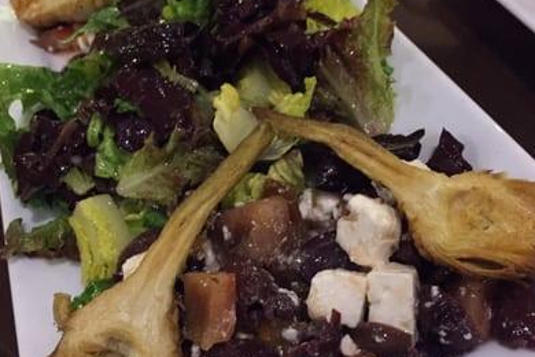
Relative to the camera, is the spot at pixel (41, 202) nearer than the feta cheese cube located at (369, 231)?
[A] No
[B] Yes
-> A
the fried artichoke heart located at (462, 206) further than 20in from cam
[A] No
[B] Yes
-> A
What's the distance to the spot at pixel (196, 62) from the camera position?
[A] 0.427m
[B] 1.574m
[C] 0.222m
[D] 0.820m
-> A
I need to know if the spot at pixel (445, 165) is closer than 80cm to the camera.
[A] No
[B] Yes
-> B
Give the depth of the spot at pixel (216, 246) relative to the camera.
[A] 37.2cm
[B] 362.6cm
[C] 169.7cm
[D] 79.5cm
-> A
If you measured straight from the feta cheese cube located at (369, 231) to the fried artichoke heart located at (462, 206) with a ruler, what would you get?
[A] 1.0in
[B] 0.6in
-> A
